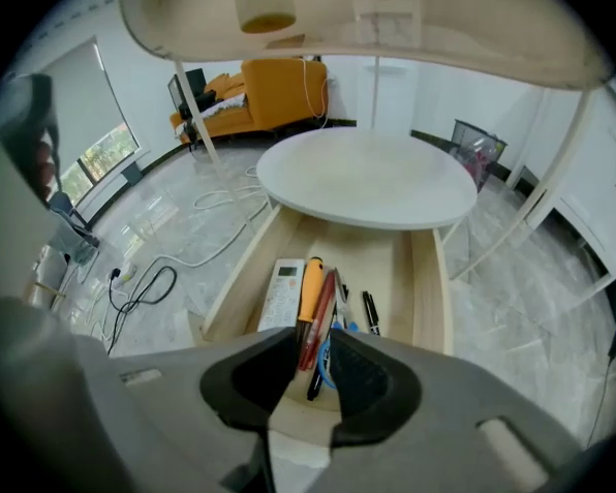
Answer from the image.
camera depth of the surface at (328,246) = 10.9 inches
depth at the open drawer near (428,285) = 6.5 inches
